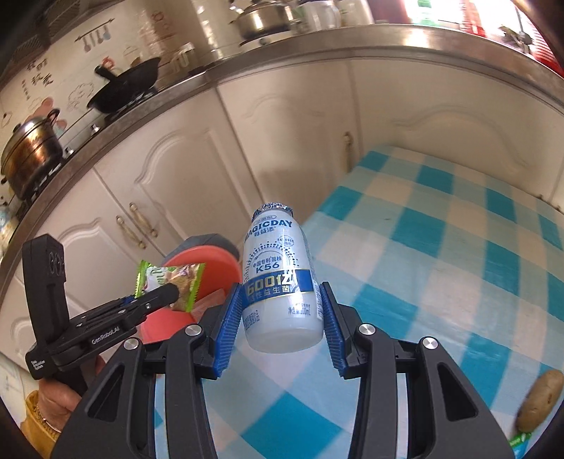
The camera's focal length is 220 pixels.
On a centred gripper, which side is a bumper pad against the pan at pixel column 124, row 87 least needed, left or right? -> right
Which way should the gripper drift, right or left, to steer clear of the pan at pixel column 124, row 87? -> right
